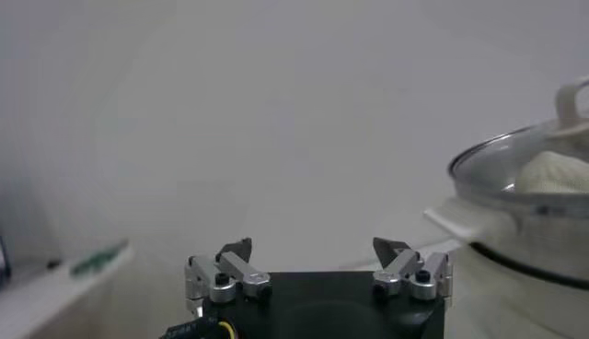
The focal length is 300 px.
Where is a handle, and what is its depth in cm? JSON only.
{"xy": [471, 221], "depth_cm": 26.7}
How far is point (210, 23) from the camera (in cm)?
58.3
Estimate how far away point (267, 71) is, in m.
0.590
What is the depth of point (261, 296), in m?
0.151
